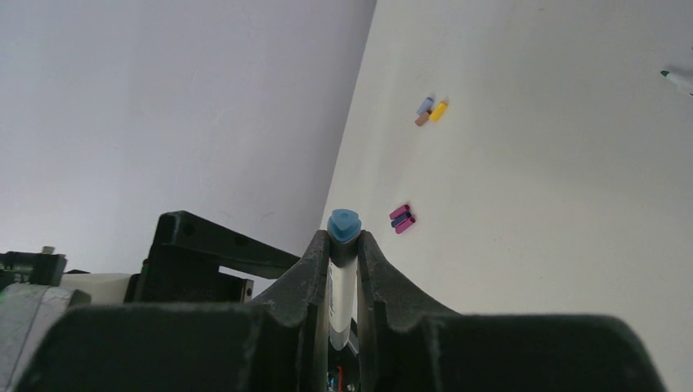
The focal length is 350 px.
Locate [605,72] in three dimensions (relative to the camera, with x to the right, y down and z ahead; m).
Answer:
(0.236, -0.114, 0.321)

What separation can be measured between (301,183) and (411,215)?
0.396m

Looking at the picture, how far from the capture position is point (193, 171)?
2.535 ft

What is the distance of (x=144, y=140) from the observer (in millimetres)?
719

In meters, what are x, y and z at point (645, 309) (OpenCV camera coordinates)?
(0.230, 0.088, 0.271)

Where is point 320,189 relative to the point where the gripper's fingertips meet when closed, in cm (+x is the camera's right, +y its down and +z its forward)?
(-7.1, -3.3, 75.2)

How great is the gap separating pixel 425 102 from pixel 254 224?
514 millimetres

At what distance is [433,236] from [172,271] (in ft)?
1.215

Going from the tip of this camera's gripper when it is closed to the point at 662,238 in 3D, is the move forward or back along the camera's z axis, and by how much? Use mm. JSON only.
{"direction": "forward", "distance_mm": 118}

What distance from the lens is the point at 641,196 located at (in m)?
0.283

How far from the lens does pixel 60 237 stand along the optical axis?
2.336 feet

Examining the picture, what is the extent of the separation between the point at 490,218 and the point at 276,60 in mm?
585

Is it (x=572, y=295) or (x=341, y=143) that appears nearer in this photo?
(x=572, y=295)

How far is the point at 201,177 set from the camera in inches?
30.84

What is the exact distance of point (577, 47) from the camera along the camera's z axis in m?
0.347

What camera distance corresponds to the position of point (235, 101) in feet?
2.509

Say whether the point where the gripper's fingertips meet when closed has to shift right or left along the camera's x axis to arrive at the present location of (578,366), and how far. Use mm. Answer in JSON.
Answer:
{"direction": "right", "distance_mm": 22}

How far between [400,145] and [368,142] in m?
0.119

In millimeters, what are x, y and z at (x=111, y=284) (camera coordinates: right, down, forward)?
(-128, 48, 188)

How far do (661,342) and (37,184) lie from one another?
94.0 centimetres

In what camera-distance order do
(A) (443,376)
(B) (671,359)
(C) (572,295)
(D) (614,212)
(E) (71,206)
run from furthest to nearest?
1. (E) (71,206)
2. (C) (572,295)
3. (D) (614,212)
4. (B) (671,359)
5. (A) (443,376)

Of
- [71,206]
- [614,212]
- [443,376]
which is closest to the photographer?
[443,376]

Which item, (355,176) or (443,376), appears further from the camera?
(355,176)

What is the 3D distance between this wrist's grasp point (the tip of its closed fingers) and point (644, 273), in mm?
269

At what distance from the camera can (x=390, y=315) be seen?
6.5 cm

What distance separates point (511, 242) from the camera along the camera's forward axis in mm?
385

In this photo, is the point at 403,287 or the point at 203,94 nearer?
the point at 403,287
